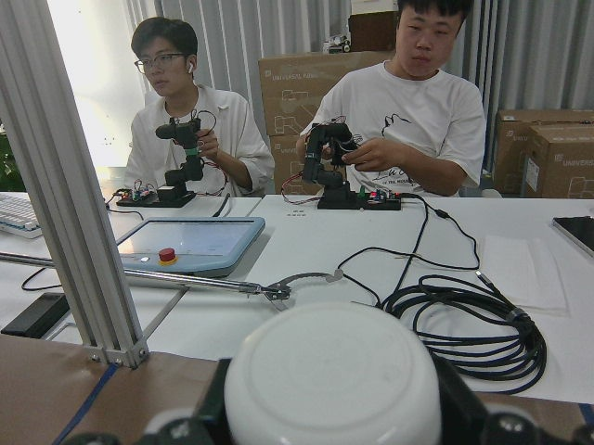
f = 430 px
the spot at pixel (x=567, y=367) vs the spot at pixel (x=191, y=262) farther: the spot at pixel (x=191, y=262)
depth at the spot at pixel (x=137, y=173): 1502 mm
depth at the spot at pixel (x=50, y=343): 535 mm
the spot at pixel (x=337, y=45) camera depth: 2682 mm
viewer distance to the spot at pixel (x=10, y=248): 977 mm
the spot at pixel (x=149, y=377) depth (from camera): 467 mm
